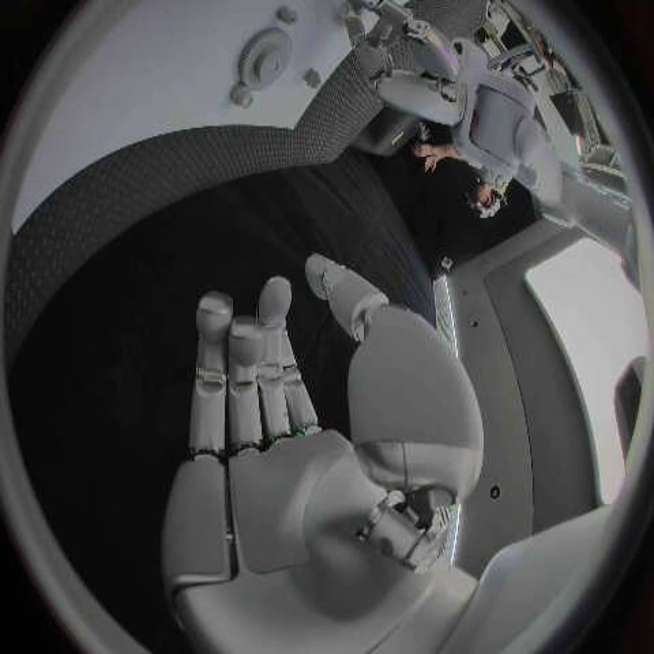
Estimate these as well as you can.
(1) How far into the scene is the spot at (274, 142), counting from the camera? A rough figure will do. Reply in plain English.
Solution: The spot at (274, 142) sits 27 cm from the camera.
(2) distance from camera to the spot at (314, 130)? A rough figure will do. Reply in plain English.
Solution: The depth of the spot at (314, 130) is 33 cm.
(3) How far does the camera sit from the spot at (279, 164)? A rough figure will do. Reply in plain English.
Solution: The depth of the spot at (279, 164) is 36 cm.
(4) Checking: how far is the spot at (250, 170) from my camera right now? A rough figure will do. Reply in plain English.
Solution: The spot at (250, 170) has a depth from the camera of 29 cm.
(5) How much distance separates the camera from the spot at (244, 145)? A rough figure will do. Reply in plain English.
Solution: The depth of the spot at (244, 145) is 22 cm.
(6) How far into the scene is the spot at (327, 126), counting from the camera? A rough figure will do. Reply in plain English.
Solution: In this image, the depth of the spot at (327, 126) is roughly 35 cm.
